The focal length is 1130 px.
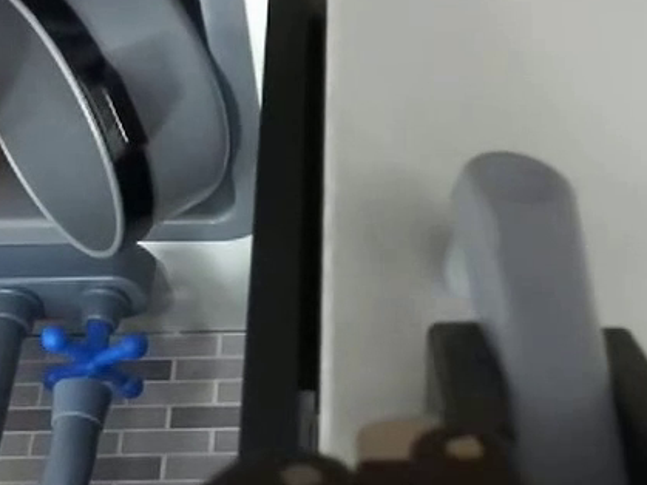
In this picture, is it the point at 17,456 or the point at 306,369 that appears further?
the point at 17,456

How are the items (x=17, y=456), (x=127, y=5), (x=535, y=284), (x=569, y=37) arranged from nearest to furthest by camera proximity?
(x=535, y=284), (x=569, y=37), (x=127, y=5), (x=17, y=456)

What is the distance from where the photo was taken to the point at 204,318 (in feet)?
1.901

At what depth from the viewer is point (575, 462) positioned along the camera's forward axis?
5.57 inches

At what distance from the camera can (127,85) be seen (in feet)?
1.384

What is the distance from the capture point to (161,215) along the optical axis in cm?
46.2

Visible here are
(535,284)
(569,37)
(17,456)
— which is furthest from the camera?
(17,456)

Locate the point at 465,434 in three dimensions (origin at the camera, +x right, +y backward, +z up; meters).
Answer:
(0.016, -0.127, -0.022)

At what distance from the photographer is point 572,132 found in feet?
0.745

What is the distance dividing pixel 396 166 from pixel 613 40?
69 millimetres

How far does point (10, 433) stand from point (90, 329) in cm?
7.9

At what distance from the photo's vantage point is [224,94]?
0.458 m

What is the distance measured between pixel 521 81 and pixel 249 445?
96mm

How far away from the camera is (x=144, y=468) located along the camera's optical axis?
1.761ft

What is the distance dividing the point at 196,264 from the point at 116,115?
153 millimetres

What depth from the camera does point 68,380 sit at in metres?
0.446

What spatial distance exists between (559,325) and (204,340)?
1.440 ft

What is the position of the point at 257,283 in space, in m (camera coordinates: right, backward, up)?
(-0.016, -0.272, -0.010)

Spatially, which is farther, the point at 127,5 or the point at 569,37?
the point at 127,5

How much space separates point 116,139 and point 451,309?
0.250 meters

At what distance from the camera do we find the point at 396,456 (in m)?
0.134

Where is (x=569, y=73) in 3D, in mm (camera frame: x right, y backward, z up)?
(51, -238, 35)

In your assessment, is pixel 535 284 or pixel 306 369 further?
pixel 306 369
